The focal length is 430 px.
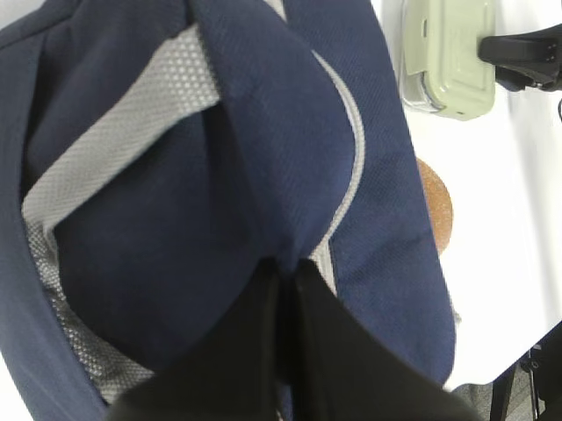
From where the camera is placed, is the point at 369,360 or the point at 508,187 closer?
the point at 369,360

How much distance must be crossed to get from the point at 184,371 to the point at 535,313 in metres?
0.616

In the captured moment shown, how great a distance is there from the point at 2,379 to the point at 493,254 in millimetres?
509

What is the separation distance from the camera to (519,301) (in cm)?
54.8

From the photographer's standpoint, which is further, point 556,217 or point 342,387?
point 556,217

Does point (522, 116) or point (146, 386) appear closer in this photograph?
point (146, 386)

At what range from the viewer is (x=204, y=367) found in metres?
0.066

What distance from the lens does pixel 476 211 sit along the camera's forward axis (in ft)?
1.716

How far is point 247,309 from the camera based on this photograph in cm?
8.8

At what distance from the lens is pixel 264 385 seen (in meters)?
0.061

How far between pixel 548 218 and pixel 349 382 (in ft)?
2.100

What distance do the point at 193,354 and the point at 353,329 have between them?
0.030 meters

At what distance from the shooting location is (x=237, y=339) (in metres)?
0.076

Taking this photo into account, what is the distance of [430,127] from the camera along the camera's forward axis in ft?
1.630

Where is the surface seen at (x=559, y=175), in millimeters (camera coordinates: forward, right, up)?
(620, 397, 29)

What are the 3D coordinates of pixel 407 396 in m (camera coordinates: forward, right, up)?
(0.059, 0.017, -0.027)

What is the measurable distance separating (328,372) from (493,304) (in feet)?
1.741

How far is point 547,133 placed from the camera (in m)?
0.614

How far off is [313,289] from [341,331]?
0.058ft

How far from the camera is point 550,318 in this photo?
0.577 m

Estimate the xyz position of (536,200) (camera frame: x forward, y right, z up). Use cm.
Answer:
(58.5, 34.3, -0.6)
